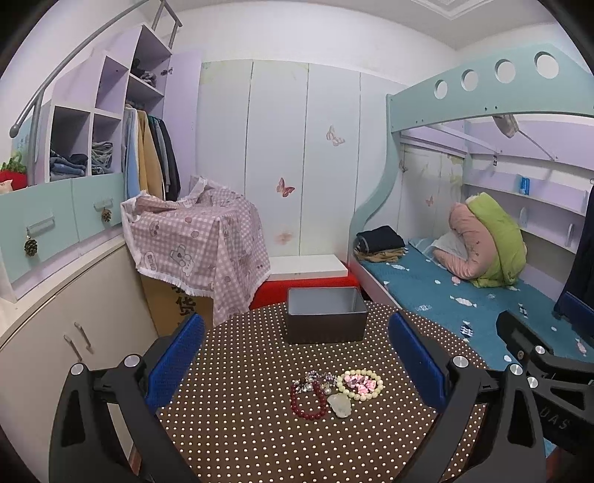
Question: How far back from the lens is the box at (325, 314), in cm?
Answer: 37.9

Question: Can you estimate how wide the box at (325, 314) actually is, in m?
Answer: 0.143

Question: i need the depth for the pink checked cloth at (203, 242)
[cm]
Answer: 82.5

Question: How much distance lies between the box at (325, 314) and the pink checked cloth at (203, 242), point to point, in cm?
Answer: 61.9

